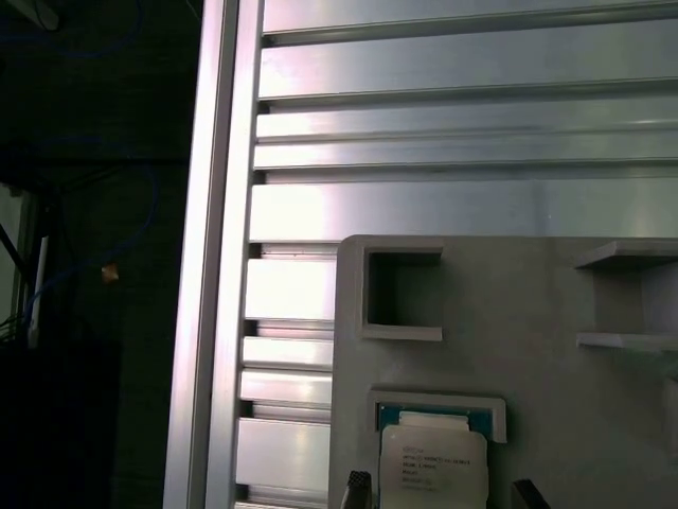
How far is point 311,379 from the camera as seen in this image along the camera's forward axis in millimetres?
197

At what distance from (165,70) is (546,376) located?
4.044 ft

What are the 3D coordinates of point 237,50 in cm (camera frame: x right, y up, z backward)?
(-5.3, 10.9, -21.6)

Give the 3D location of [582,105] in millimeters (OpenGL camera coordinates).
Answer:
(115, 74, -198)

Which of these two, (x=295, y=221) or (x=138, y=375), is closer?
(x=295, y=221)

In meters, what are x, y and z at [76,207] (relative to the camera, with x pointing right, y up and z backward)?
(-0.692, 0.139, -1.091)

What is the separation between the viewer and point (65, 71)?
1.151 m

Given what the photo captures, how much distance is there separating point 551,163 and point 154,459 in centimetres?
112.5

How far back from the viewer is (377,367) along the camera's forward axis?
18.9 centimetres

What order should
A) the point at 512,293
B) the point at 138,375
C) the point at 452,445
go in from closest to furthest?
the point at 452,445, the point at 512,293, the point at 138,375

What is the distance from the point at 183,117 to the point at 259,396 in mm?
1073

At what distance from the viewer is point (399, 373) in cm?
18.7

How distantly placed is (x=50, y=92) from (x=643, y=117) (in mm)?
1398

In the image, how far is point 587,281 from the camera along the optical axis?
0.610 ft

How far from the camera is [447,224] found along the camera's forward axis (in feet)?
0.644

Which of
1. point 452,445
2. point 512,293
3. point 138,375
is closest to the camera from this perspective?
point 452,445

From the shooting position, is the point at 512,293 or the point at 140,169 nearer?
the point at 512,293

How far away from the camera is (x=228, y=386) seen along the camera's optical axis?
20.3 cm

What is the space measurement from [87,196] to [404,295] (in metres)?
1.151

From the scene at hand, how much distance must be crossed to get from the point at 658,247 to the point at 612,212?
0.047 meters

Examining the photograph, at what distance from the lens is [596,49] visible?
0.198m

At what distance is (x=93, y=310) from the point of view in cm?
106.3
